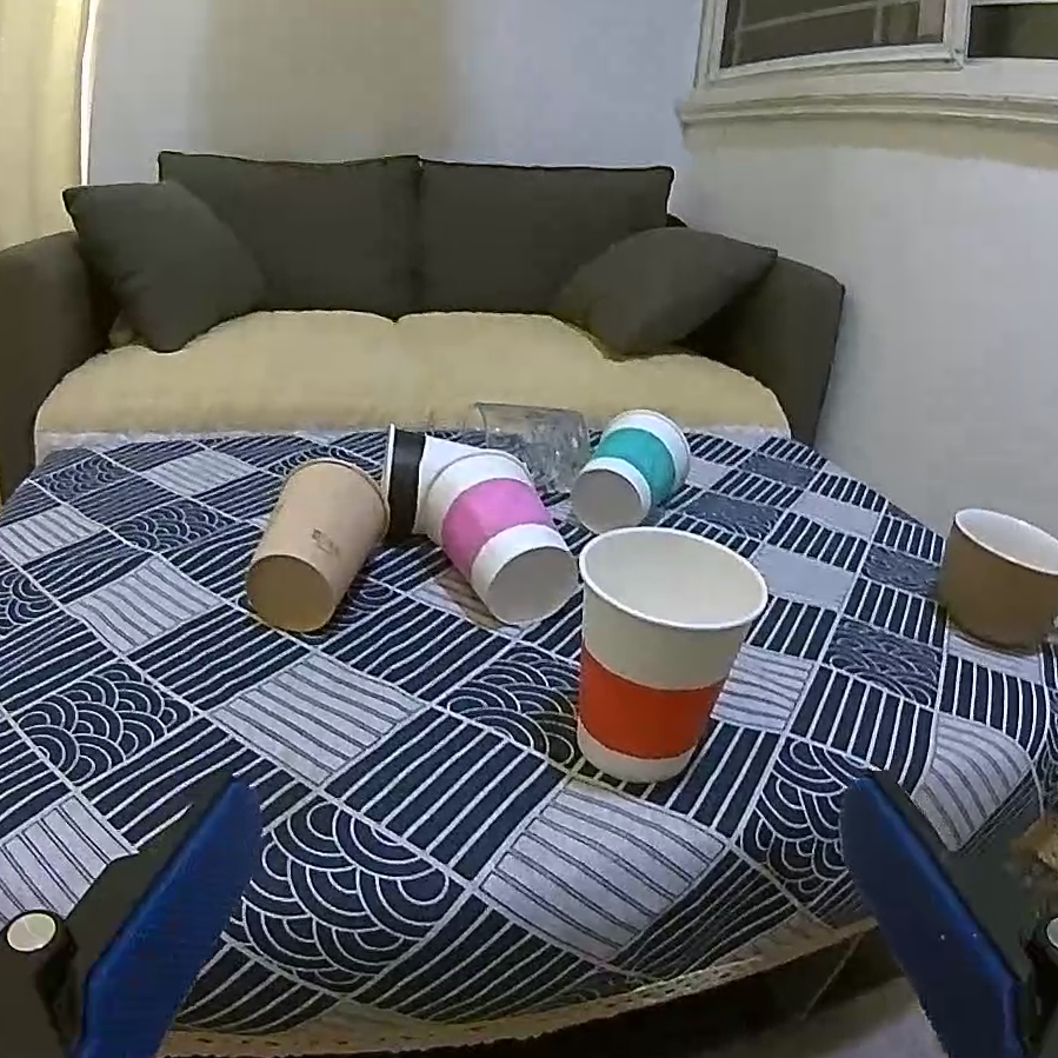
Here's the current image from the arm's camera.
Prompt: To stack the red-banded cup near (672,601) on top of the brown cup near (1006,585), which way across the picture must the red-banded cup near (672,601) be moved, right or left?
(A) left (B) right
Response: B

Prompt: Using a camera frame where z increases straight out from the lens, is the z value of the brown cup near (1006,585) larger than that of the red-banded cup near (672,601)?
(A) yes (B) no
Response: A

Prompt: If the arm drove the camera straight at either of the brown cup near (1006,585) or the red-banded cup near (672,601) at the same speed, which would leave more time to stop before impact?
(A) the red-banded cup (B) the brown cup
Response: B

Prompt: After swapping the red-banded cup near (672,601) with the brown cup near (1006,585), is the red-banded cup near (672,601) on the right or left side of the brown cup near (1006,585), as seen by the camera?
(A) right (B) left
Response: A

